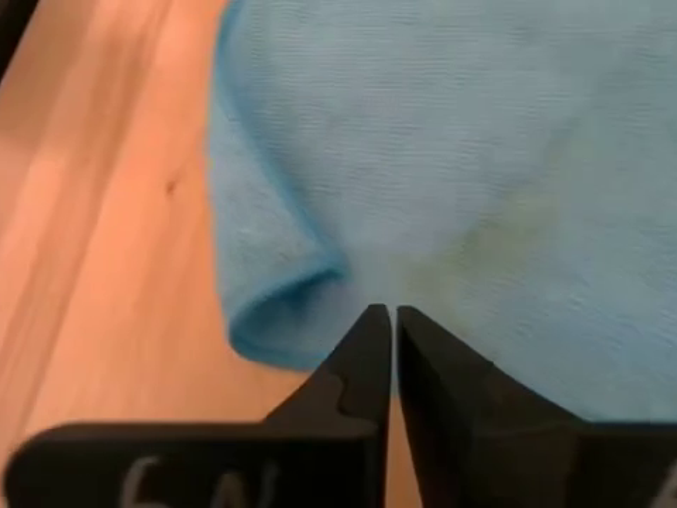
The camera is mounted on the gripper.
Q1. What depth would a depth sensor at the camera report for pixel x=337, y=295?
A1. 13.5 centimetres

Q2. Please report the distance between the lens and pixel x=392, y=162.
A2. 14.4 centimetres

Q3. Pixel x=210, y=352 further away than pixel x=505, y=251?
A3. yes

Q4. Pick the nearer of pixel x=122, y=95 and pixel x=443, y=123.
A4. pixel x=443, y=123

